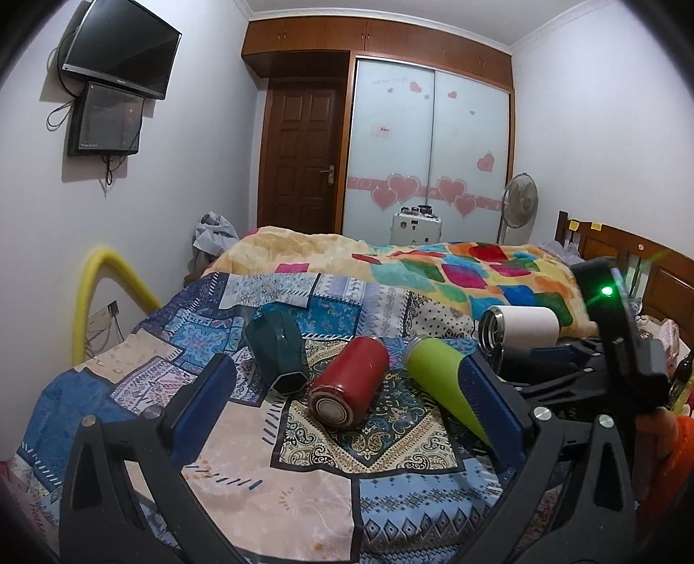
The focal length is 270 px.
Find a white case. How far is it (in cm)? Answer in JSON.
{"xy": [410, 227], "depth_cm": 180.3}
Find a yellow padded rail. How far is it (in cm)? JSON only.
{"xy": [131, 283], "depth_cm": 98.3}
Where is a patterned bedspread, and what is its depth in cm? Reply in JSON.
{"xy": [403, 486], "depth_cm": 16.7}
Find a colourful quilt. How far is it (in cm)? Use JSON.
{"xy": [466, 277], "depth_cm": 84.6}
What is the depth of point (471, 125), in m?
1.84
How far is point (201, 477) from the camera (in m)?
0.14
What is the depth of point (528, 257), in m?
1.04
